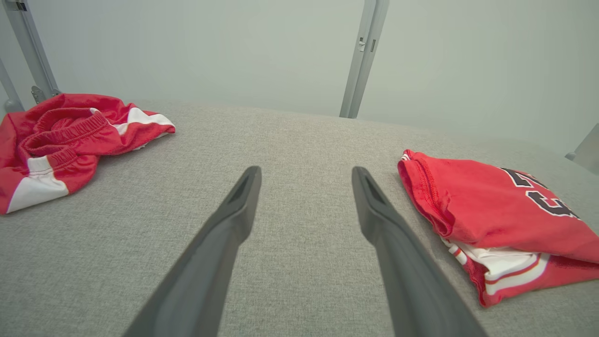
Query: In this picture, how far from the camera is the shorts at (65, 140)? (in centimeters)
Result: 24.3 cm.
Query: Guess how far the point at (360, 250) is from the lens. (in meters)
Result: 0.216 m.
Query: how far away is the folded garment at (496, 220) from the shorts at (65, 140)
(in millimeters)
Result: 470 mm.
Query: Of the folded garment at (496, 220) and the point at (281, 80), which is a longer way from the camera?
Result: The point at (281, 80).
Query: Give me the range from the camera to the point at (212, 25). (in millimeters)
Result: 660 mm.
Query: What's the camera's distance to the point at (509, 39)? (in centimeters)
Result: 67.8 cm.
